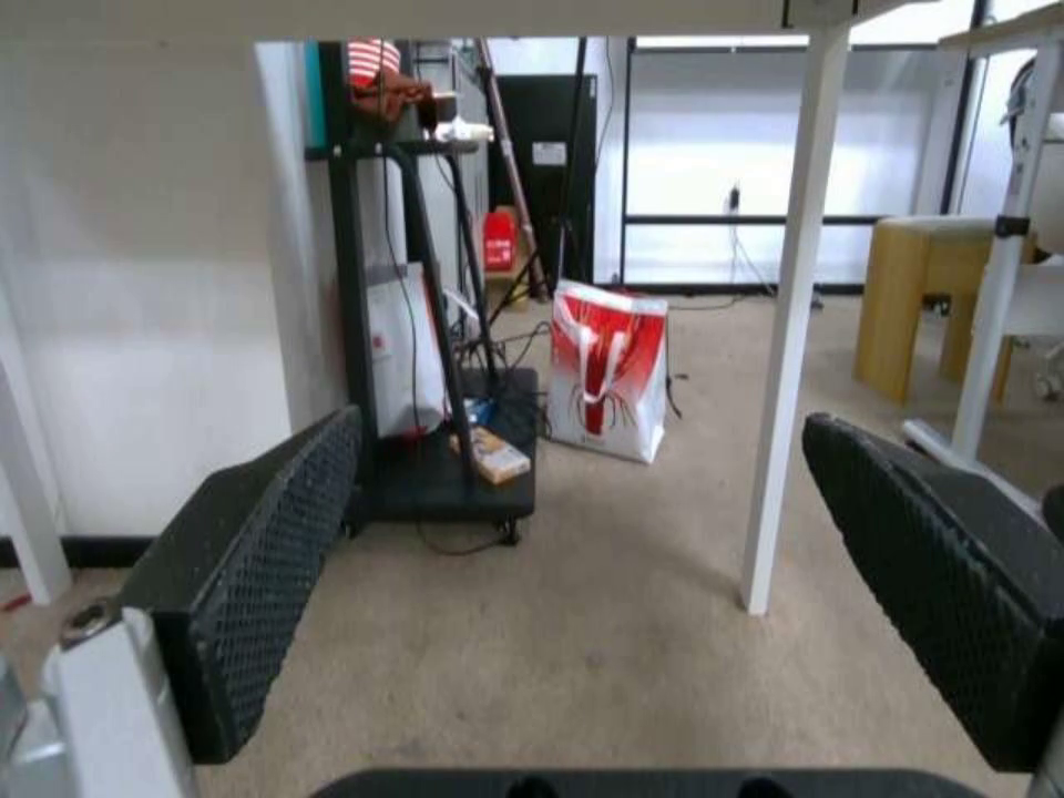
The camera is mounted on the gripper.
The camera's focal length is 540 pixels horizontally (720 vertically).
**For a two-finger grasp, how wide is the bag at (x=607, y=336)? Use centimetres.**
28.7 cm

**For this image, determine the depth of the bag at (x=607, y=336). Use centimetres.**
131.2 cm

